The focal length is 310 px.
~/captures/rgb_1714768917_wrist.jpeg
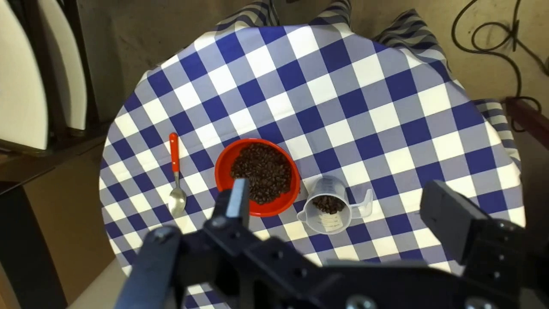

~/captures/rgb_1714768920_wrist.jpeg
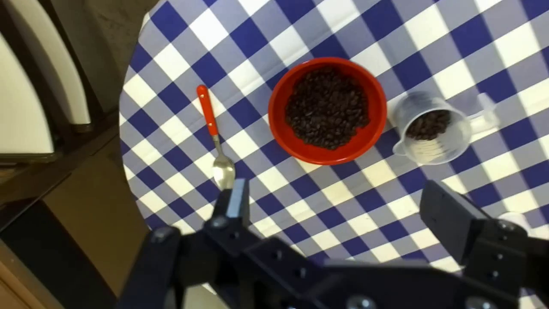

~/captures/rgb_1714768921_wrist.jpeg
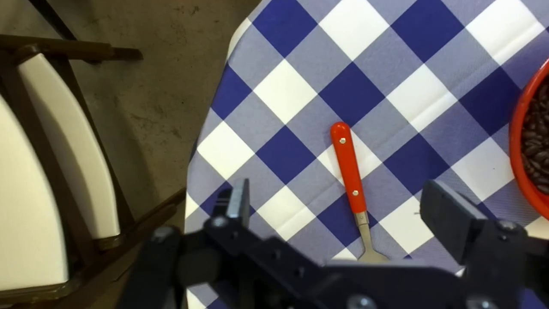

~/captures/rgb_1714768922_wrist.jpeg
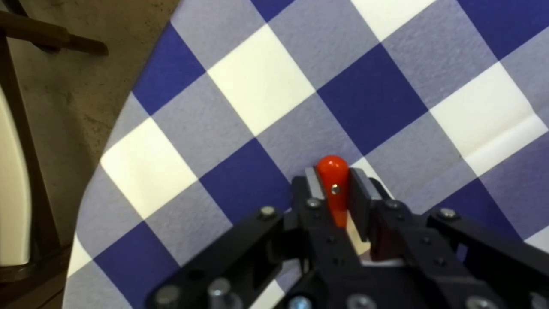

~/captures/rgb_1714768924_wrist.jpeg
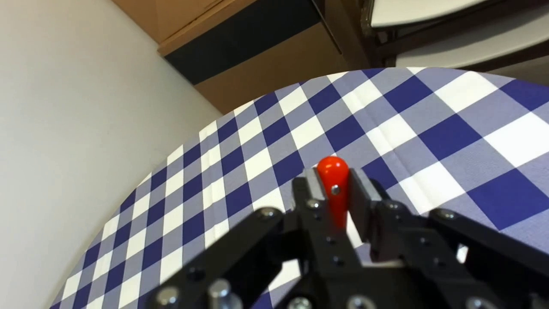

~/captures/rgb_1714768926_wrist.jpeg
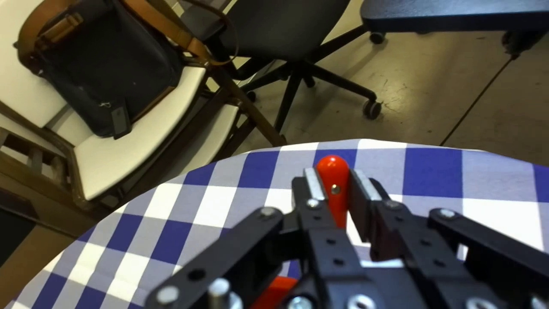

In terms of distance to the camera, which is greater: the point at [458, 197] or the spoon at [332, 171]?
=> point at [458, 197]
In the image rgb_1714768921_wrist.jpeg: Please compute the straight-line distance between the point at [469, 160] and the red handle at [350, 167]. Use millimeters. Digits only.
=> 103
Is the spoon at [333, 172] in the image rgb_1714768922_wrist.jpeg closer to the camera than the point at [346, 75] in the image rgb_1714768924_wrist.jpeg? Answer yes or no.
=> yes
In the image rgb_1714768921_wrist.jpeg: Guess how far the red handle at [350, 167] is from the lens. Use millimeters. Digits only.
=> 282
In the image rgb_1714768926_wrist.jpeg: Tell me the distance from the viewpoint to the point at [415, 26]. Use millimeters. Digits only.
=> 258
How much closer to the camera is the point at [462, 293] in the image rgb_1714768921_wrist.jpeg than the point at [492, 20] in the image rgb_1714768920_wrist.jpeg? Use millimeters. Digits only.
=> 323
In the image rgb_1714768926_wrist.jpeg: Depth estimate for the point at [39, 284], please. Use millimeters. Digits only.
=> 400
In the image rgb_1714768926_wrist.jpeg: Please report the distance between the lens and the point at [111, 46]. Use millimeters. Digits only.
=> 784
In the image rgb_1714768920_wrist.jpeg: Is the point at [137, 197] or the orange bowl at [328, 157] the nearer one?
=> orange bowl at [328, 157]
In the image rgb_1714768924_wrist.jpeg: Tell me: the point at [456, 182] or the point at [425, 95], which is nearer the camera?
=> point at [456, 182]
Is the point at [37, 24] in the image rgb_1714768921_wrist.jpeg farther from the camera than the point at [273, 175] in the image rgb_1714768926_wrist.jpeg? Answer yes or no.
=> yes
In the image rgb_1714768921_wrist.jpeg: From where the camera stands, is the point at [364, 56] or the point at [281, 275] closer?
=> point at [281, 275]
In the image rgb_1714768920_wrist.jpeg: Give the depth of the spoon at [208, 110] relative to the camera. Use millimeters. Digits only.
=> 505
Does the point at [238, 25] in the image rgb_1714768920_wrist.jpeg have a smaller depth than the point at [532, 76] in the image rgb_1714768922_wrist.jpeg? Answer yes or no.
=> no
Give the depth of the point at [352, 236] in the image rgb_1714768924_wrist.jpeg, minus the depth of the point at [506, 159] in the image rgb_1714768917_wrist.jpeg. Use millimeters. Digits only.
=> -210
